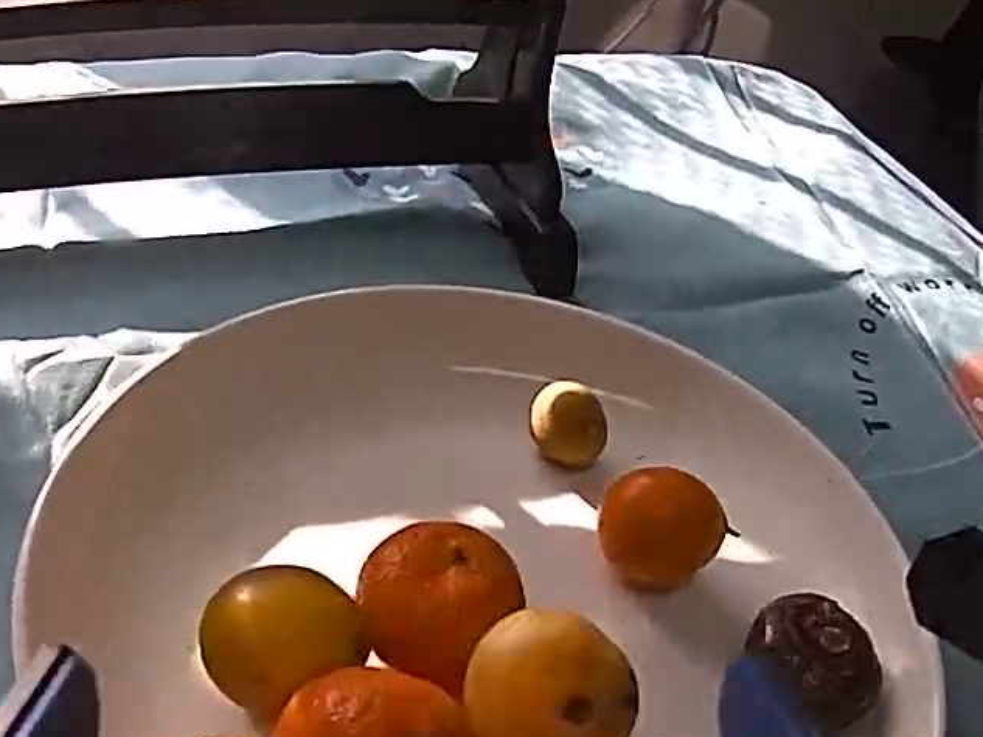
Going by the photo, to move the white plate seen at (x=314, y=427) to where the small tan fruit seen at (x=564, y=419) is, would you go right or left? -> Right
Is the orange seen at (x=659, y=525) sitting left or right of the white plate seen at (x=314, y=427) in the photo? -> Right
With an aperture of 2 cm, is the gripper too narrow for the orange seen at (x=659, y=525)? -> Yes
